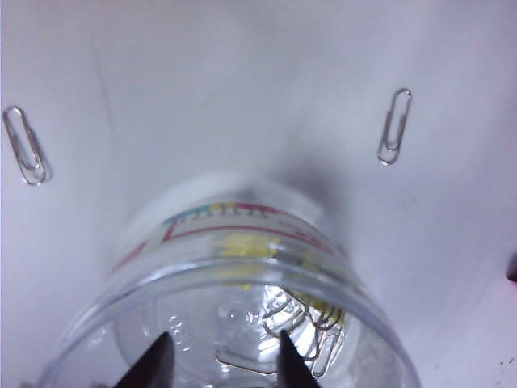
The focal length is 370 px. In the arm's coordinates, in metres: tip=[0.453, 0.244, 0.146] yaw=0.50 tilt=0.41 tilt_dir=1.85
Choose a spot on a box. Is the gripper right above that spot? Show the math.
Box: pixel (243, 271)
Where the gripper would land: (230, 269)
Gap right in the picture ≈ 0.005 m
Gap up in the picture ≈ -0.002 m
Picture right, in the arm's axes = (cos(yaw), sin(yaw)) = (cos(0.50), sin(0.50)) = (0.878, 0.479)
Picture up, in the arm's axes = (-sin(yaw), cos(yaw)) = (-0.479, 0.878)
Move = gap right × picture right + gap up × picture up = 0.005 × (0.878, 0.479) + (-0.002) × (-0.479, 0.878) = (0.005, 0.001) m
New position = tip + move = (0.453, 0.244) + (0.005, 0.001) = (0.458, 0.245) m
Distance to move = √(0.005² + 0.001²) = 0.005 m
Lined up (within 0.02 m)? 0.005 < 0.02, so yes
